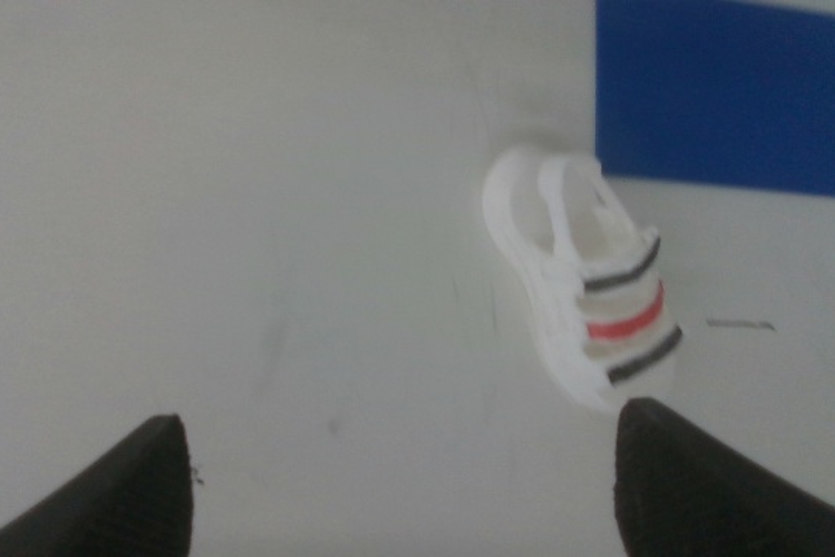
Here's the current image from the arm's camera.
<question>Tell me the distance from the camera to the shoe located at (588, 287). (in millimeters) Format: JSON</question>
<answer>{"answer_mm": 286}</answer>
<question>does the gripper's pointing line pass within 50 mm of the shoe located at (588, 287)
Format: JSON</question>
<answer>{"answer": false}</answer>
